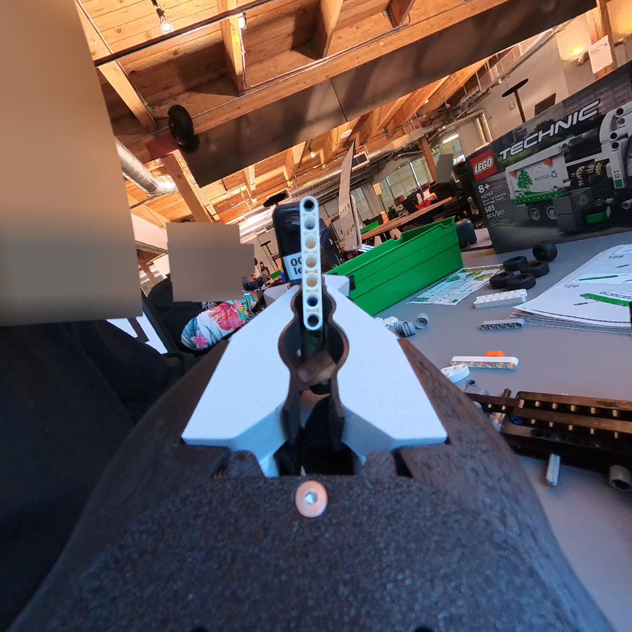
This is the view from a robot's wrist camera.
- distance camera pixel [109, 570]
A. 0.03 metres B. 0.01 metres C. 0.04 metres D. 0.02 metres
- C
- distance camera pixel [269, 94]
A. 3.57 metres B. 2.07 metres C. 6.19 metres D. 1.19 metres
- A
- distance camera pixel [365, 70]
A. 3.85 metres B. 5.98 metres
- A
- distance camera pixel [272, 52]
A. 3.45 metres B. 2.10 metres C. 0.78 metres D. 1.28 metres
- A
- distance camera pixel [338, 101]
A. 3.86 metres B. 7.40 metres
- A
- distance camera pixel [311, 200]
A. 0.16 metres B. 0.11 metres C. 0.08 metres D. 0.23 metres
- B
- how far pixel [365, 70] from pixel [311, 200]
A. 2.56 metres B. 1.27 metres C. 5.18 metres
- C
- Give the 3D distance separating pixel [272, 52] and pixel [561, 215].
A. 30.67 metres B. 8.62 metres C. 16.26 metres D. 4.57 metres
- D
